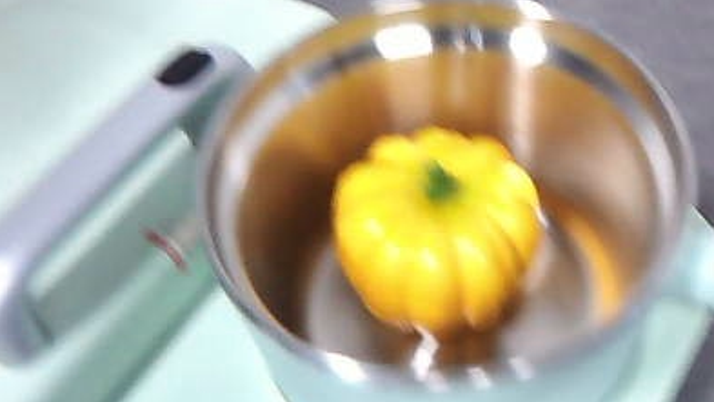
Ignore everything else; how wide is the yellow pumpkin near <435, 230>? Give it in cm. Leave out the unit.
7.7
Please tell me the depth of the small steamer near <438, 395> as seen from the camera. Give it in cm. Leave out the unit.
23.0
